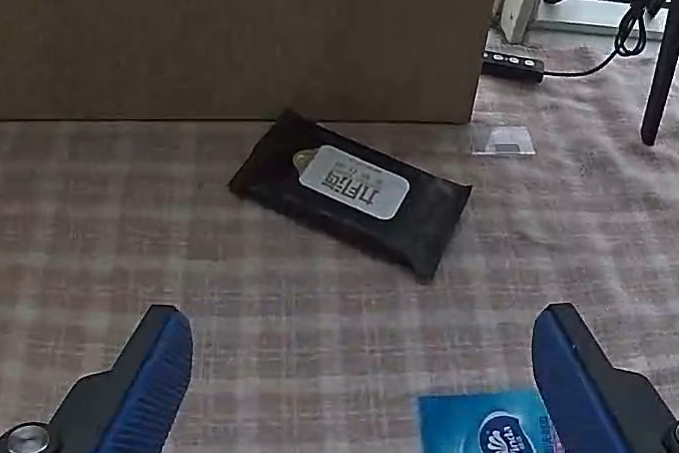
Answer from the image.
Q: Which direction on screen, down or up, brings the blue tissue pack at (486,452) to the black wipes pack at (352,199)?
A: Up
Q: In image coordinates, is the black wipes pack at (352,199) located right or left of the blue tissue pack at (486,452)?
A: Left
